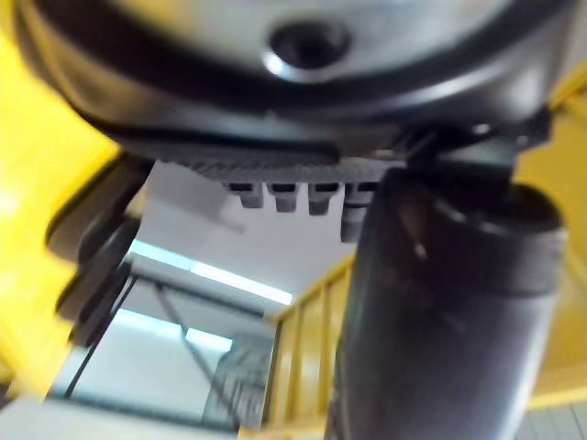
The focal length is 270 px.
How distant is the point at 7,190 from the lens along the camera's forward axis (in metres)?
0.27

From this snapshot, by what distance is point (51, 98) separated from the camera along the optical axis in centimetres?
28.3

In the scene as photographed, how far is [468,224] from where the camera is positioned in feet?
0.15

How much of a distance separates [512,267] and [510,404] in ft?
0.08

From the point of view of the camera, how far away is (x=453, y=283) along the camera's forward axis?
0.149ft

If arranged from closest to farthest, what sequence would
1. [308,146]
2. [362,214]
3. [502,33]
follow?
[502,33]
[308,146]
[362,214]

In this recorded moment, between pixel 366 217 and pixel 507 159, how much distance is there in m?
0.03

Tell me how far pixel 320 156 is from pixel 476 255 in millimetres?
37

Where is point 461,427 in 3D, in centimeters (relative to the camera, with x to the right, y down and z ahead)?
(2.8, 3.5, 4.8)

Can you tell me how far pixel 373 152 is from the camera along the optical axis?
5.9 cm

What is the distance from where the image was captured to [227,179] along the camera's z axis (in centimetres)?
9.6

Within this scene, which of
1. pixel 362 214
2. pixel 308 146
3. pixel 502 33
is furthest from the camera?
pixel 362 214

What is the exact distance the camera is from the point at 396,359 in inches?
2.03

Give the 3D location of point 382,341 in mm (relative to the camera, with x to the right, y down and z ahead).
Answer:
(15, 21, 54)

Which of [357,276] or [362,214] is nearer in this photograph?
[357,276]

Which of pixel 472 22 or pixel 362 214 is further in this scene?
pixel 362 214

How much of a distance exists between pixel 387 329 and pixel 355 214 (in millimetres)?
70

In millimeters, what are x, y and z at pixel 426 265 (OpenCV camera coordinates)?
(21, 6, 48)

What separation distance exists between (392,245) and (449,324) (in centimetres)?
1.7

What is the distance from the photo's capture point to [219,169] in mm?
85

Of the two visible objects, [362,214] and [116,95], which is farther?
[362,214]

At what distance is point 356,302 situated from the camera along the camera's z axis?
60mm

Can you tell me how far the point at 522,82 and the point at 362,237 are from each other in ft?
0.12
